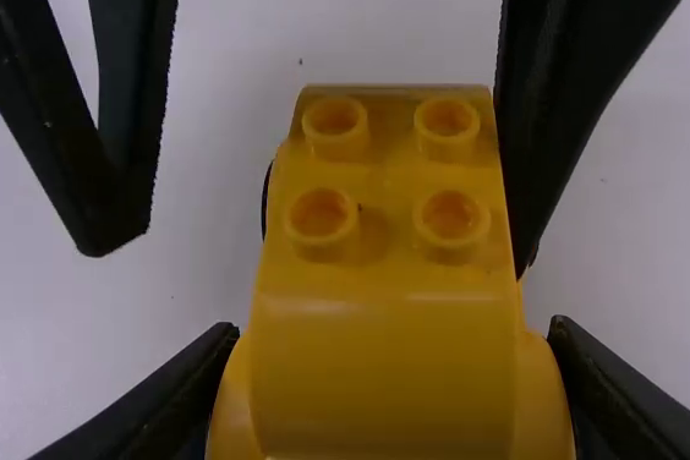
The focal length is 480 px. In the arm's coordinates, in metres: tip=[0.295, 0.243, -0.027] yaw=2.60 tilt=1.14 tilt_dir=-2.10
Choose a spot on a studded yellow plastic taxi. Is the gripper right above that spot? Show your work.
Studded yellow plastic taxi: at (385, 362)
Going straight down, the gripper lands at: (390, 347)
Error right in the picture ≈ 0.000 m
Error up in the picture ≈ -0.014 m
Picture right, in the arm's axes = (cos(yaw), sin(yaw)) = (cos(2.60), sin(2.60)) = (-0.857, 0.516)
Picture up, in the arm's axes = (-sin(yaw), cos(yaw)) = (-0.516, -0.857)
Move = error right × picture right + error up × picture up = 0.000 × (-0.857, 0.516) + (-0.014) × (-0.516, -0.857) = (0.007, 0.012) m
Goal = tip + move = (0.295, 0.243) + (0.007, 0.012) = (0.302, 0.255) m
Distance to move = √(0.007² + 0.012²) = 0.014 m
Lined up (within 0.02 m)? 0.014 < 0.02, so yes
